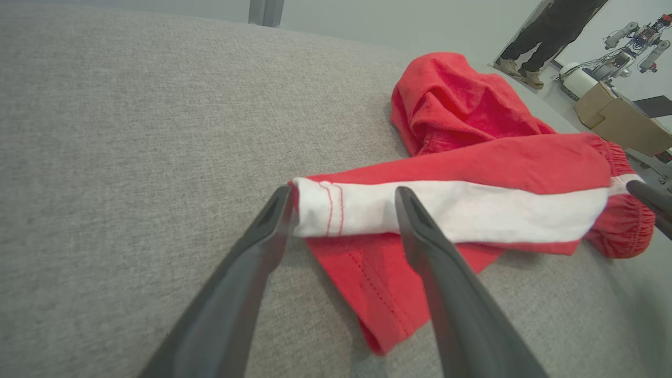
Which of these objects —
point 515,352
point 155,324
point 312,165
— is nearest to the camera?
point 515,352

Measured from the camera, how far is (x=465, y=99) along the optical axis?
0.621 ft

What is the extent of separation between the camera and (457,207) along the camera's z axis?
5.31 inches

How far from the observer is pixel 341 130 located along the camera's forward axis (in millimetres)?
181

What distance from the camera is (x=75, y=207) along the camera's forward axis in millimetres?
95

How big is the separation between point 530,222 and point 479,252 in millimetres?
36

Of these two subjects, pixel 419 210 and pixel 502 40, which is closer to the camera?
pixel 419 210

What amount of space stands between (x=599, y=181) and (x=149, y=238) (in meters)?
0.28

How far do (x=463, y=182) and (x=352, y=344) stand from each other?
3.80 inches

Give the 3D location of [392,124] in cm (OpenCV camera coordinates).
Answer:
(4.5, -4.4, 20.7)

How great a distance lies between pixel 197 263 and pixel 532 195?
7.35 inches

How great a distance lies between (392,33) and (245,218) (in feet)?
2.55

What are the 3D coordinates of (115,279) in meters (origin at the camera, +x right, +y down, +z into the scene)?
(-0.078, 0.035, 0.086)

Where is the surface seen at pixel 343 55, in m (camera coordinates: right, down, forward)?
(0.007, -0.133, 0.276)

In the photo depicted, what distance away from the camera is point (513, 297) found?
0.14 metres

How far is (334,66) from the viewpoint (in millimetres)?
245

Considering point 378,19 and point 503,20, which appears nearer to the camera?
point 378,19

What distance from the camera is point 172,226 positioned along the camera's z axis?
10.4 cm

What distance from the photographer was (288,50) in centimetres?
24.0

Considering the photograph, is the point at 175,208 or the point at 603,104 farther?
the point at 603,104

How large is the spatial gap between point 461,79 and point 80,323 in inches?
9.29

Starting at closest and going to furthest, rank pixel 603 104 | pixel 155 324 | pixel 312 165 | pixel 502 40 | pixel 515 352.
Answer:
pixel 515 352
pixel 155 324
pixel 312 165
pixel 502 40
pixel 603 104

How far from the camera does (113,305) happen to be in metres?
0.08
